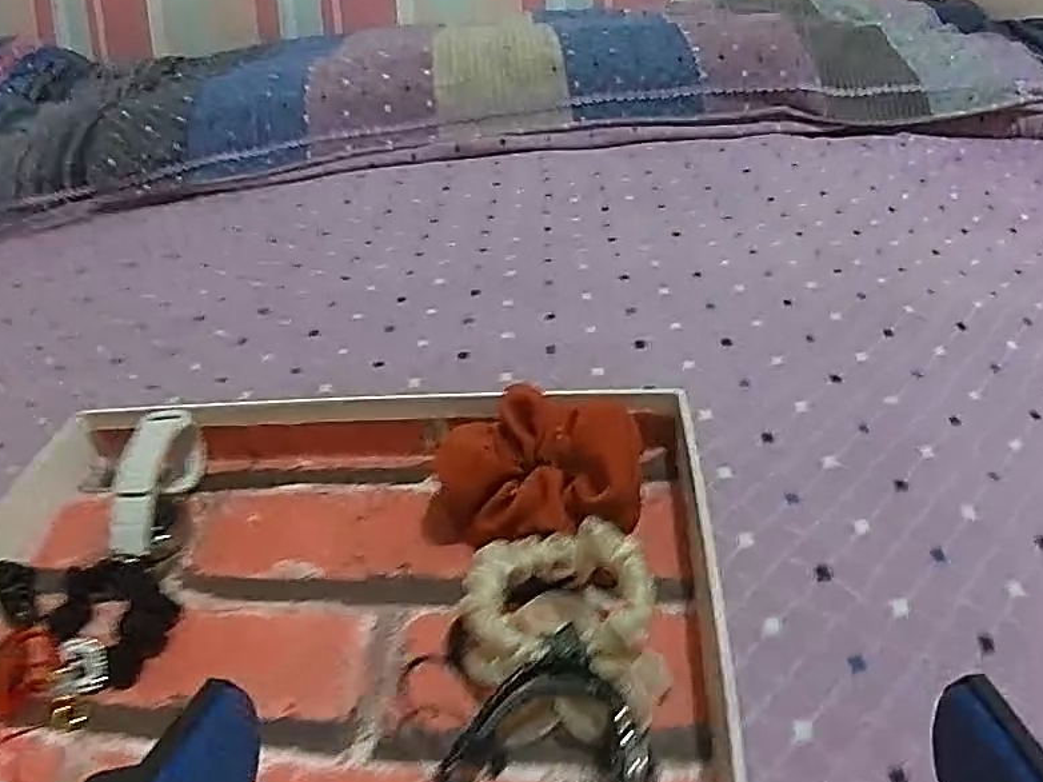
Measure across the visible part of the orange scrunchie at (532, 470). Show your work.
Real size ≈ 8.6 cm
Edge pixels: (434, 465), (639, 465)
Apparent size = 639 - 434 = 205 px
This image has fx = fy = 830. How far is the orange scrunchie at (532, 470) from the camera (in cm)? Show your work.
Depth = focal length * real size / apparent size = 830 * 8.6 / 205 = 34.8 cm
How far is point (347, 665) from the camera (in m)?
0.297
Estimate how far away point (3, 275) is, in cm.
77.7
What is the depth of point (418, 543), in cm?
35.5
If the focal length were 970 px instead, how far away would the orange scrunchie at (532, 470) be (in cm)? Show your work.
Depth = focal length * real size / apparent size = 970 * 8.6 / 205 = 40.7 cm
